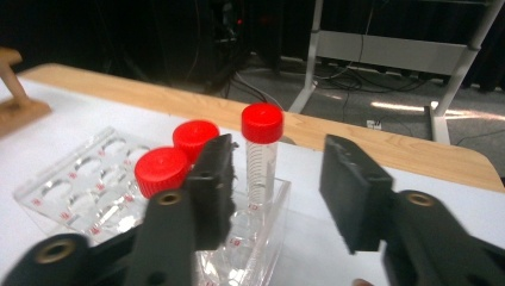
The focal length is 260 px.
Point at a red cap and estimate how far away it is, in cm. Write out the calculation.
Pixel: (262, 114)
Endpoints: (242, 123), (282, 123)
Size in the image = 282 - 242 = 40 px
Physical size ≈ 1.9 cm
Depth = focal length × physical size / size in the image = 260 × 1.9 / 40 = 12.3 cm
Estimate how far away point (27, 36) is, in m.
1.103
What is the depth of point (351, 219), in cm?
7.6
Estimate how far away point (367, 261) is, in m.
0.196
